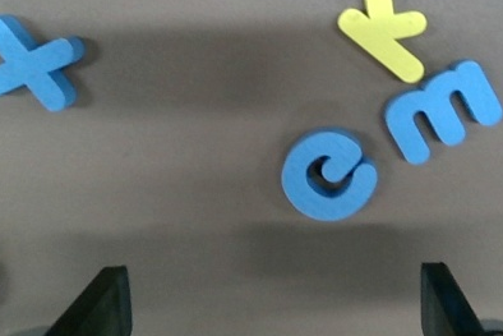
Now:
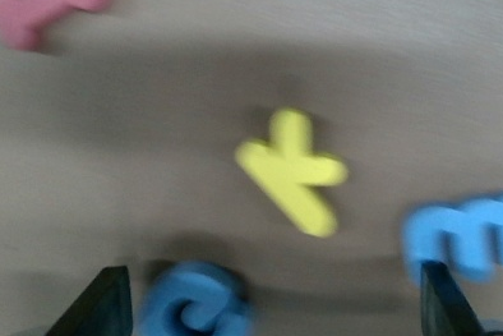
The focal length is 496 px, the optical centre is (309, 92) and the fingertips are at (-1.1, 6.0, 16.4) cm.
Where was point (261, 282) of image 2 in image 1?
[376, 136]
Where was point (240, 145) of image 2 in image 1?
[341, 14]
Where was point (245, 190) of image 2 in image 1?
[347, 56]
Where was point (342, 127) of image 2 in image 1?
out of view
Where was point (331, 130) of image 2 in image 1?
out of view
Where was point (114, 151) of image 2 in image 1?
[226, 42]
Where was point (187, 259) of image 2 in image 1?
[311, 128]
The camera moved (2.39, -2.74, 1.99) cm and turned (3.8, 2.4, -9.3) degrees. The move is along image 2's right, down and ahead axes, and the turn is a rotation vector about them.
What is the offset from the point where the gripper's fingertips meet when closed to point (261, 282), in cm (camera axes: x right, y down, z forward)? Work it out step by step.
Match in image 1: (376, 136)
Lens distortion: small
With the camera's turn undone = (376, 136) rotated by (-3.8, -2.4, 9.3) degrees = (345, 178)
Disparity in y = 178 - 282 = -104 px
Pixels from centre = 178 - 92 = 86 px
Depth = (focal length * move down - pixels from centre * move ahead) / disparity = (496 * (-2.74) - 86 * 1.99) / (-104) = (-1359.04 - 171.14) / (-104) = -1530.18 / (-104) = 14.7 cm
Right of the camera = (x - centre x) * depth / focal length = (261 - 309) * 14.7 / 496 = -1.4 cm
Down from the camera = (y - centre y) * depth / focal length = (282 - 92) * 14.7 / 496 = 5.6 cm
Offset = (right, down, depth) - fingertips = (-1.4, 5.6, 14.7) - (-1.1, 6.0, 16.4) = (-0.3, -0.4, -1.7) cm
Between the fingers? yes
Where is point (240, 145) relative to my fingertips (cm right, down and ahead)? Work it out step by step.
Match in image 1: (341, 14)
Lens distortion: small
With the camera's turn undone = (341, 14) rotated by (-3.8, -2.4, 9.3) degrees = (330, 52)
Disparity in y = 52 - 145 = -93 px
Pixels from centre = 52 - 92 = -40 px
Depth = (focal length * move down - pixels from centre * move ahead) / disparity = (496 * (-2.74) - (-40) * 1.99) / (-93) = (-1359.04 - (-79.6)) / (-93) = -1279.44 / (-93) = 13.8 cm
Right of the camera = (x - centre x) * depth / focal length = (240 - 309) * 13.8 / 496 = -1.9 cm
Down from the camera = (y - centre y) * depth / focal length = (145 - 92) * 13.8 / 496 = 1.5 cm
Offset = (right, down, depth) - fingertips = (-1.9, 1.5, 13.8) - (-1.1, 6.0, 16.4) = (-0.8, -4.5, -2.6) cm
Between the fingers? no
